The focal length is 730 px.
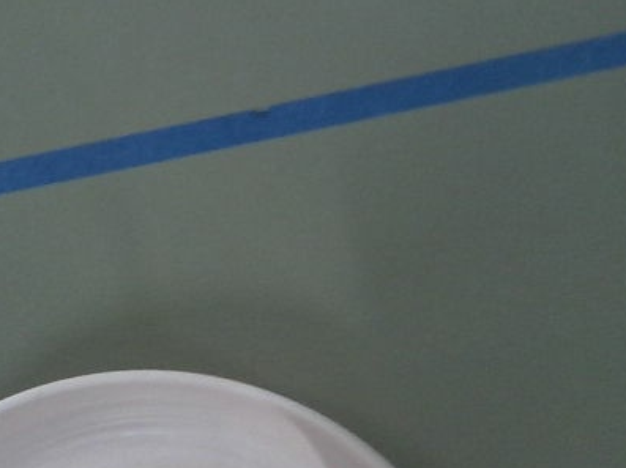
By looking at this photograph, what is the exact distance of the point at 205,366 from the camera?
217 millimetres

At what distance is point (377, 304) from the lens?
221 millimetres

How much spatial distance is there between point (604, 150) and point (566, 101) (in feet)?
0.059

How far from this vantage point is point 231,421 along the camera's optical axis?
20.0 cm

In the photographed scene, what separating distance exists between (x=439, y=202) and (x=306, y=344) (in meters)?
0.058

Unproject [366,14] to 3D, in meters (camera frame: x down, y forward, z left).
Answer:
(-0.065, 0.227, -0.016)

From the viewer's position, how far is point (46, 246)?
0.217 m

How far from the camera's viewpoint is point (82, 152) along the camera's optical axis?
21.9 centimetres

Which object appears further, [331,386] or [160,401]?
[331,386]

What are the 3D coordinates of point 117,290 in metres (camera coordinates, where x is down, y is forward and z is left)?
(0.017, 0.217, 0.059)

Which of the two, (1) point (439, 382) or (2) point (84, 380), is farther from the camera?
(1) point (439, 382)

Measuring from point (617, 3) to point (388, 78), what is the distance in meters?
0.069

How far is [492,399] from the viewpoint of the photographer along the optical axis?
0.219 meters

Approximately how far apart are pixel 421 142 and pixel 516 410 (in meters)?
0.084

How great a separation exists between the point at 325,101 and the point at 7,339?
120 mm

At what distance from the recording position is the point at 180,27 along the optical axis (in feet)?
0.735

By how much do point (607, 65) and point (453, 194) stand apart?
0.188 ft

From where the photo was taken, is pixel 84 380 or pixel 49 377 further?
pixel 49 377

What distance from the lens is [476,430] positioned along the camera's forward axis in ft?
0.716

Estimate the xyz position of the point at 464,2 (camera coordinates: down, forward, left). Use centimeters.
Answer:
(-6.9, 22.8, -4.4)

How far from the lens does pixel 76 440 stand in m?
0.200
